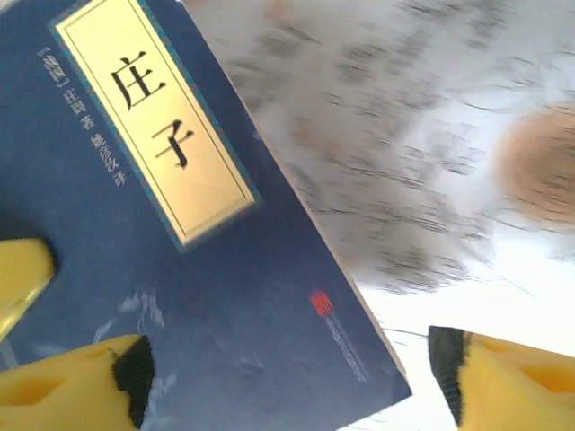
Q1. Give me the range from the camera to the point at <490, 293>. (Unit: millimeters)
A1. 131mm.

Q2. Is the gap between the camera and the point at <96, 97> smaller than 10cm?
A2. No

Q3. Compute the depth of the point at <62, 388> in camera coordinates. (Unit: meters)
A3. 0.065m or so.

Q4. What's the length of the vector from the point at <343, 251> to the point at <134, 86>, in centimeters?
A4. Straight line: 11.3cm.

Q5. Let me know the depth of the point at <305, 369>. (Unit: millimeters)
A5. Its depth is about 109mm.

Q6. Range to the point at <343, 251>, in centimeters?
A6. That's 17.1cm.

